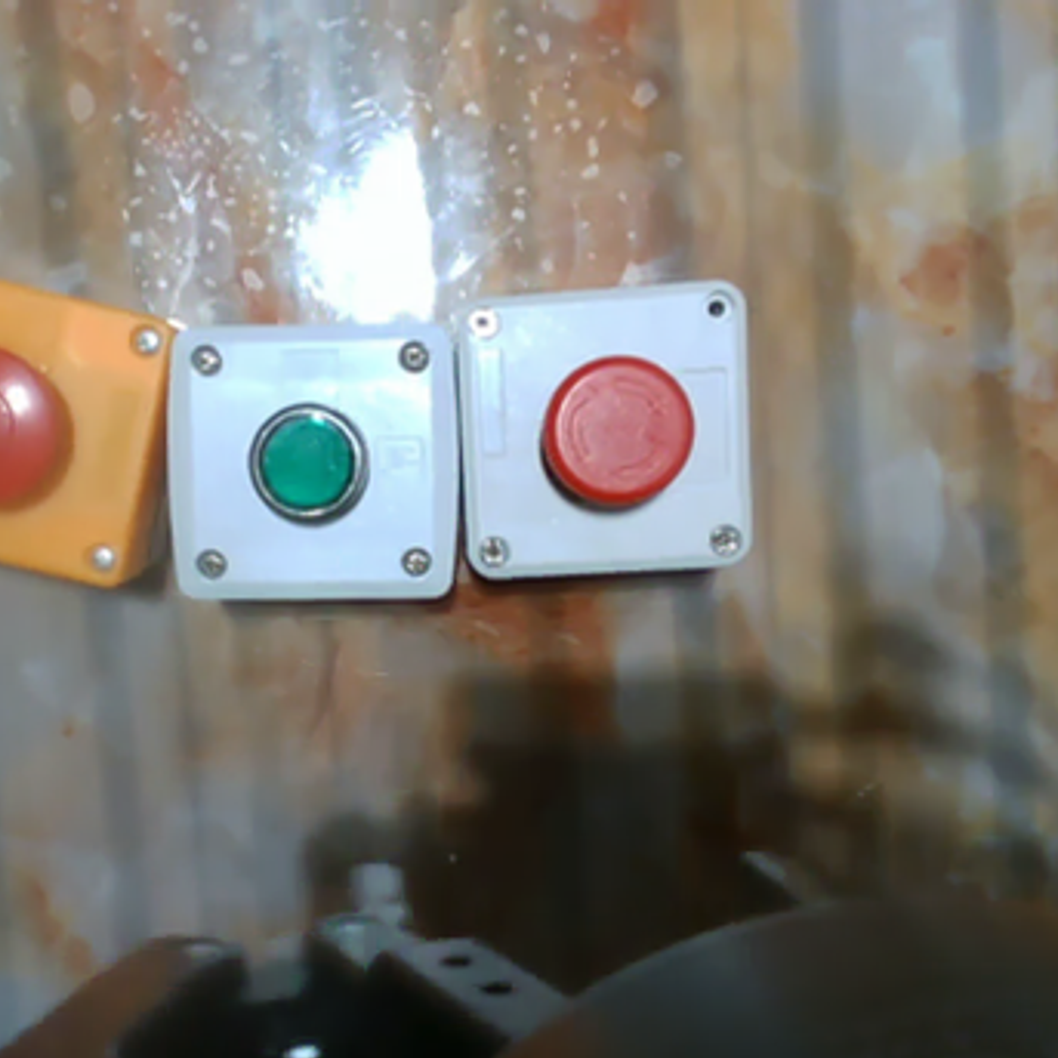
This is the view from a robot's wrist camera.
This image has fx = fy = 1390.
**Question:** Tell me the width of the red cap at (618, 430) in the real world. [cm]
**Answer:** It measures about 3.5cm.

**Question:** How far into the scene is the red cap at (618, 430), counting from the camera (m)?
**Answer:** It's 0.329m away.

